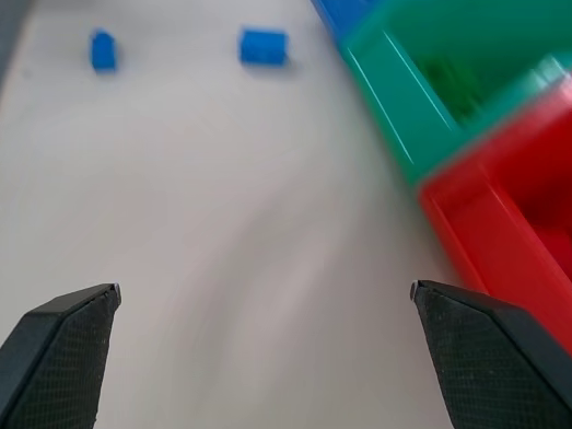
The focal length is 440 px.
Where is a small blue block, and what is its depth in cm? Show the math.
Location: (261, 47)
Opposite edges: (239, 46), (285, 49)
Apparent span = √((285 - 239)² + (49 - 46)²) = 46 px
Physical span ≈ 3.1 cm
Distance = focal length × physical span / apparent span = 440 × 3.1 / 46 = 29.7 cm
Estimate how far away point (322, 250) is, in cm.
20.7
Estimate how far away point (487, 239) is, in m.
0.168
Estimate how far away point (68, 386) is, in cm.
7.1
